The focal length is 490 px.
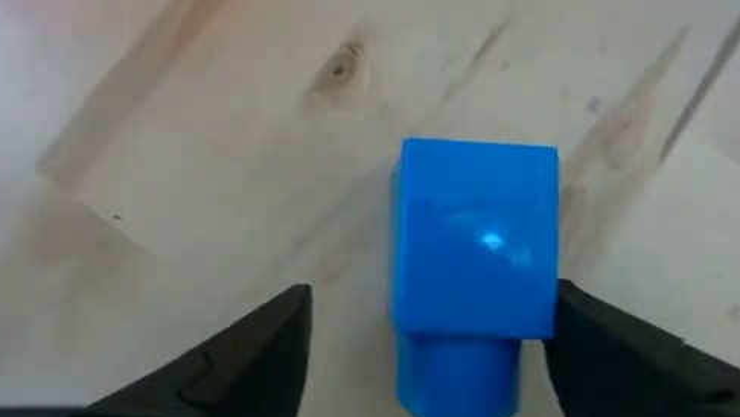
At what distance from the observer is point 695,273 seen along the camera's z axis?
0.414ft

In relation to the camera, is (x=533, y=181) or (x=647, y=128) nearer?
(x=533, y=181)

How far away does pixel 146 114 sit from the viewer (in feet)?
0.426

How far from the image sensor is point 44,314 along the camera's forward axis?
0.123 m

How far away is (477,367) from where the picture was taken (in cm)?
9.5

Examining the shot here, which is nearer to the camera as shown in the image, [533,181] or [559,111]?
[533,181]

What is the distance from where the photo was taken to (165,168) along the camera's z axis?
5.05 inches

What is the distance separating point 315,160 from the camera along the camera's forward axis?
0.129 metres

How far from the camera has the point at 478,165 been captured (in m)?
0.096

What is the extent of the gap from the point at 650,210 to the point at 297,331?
0.320 ft

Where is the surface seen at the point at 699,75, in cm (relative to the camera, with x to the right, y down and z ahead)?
(9.1, -3.7, 13.3)

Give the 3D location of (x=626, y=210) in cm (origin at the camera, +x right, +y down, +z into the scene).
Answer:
(6.8, 0.1, 12.8)

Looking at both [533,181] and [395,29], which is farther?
[395,29]

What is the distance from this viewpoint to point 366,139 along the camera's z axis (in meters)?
0.130

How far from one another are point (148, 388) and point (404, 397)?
0.058 m

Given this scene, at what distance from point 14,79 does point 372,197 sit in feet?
0.325

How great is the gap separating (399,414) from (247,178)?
71 mm

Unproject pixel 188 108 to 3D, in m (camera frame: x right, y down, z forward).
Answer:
(-0.048, -0.026, 0.130)

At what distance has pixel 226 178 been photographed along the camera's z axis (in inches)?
5.04

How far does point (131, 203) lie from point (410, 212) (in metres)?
0.076

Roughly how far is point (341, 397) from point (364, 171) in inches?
2.26
